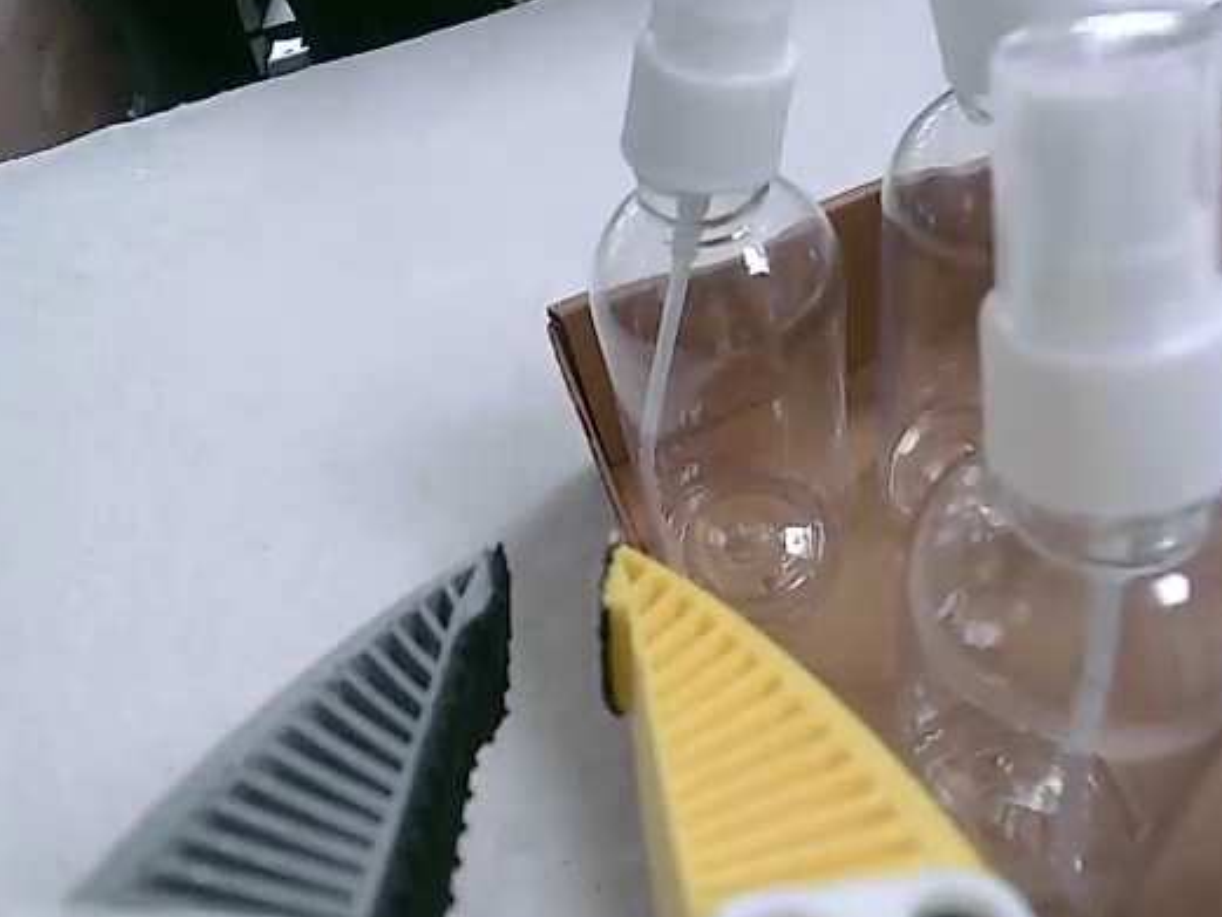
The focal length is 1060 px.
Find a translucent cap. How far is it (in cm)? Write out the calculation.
Pixel: (1115, 322)
Endpoints: (1114, 15), (1114, 514)
Apparent span = 514 − 15 = 499 px
True span ≈ 4.4 cm
Distance = focal length × true span ÷ apparent span = 1060 × 4.4 ÷ 499 = 9.3 cm
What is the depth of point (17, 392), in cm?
31.7
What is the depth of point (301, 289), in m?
0.321
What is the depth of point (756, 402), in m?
0.174
